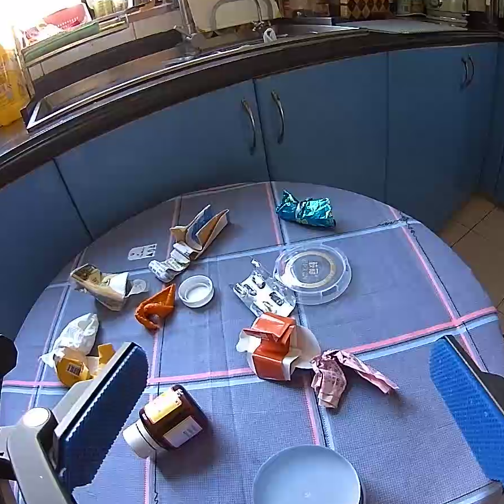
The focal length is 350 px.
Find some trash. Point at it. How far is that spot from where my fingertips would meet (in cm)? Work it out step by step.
Where the fingertips would meet: at (291, 337), depth ≈ 12.9 cm
Trash: at (315, 213), depth ≈ 44.8 cm
Forward = object depth − fingertip depth = 44.8 − 12.9 = 31.9 cm
Right of the fingertips ≈ 3.4 cm
Down from the fingertips ≈ -7.3 cm
Distance = √(forward² + right² + down²) = √(31.9² + 3.4² + (-7.3)²) = 32.9 cm
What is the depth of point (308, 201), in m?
0.47
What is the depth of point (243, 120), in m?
0.62
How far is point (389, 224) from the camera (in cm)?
44.9
